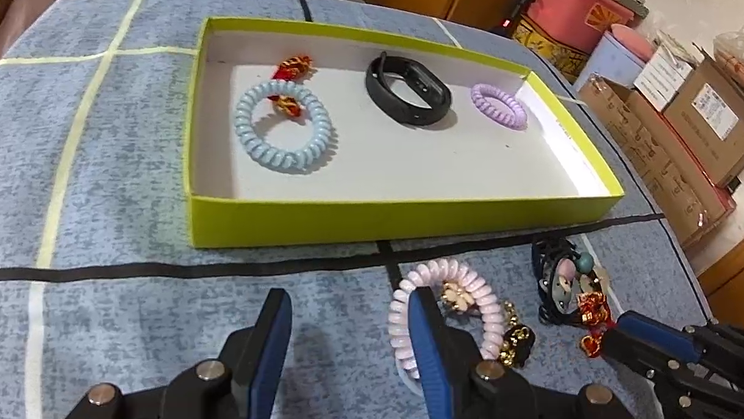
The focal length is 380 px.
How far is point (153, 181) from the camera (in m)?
0.160
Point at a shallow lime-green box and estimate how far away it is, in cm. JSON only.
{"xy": [463, 174], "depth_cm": 22.3}
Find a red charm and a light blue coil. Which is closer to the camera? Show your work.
Red charm: at (290, 69), depth ≈ 23.1 cm
Light blue coil: at (266, 154), depth ≈ 18.0 cm
Compare the depths: 18.0 < 23.1
Closer: light blue coil
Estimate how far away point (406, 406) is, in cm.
12.9
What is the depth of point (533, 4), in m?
0.940
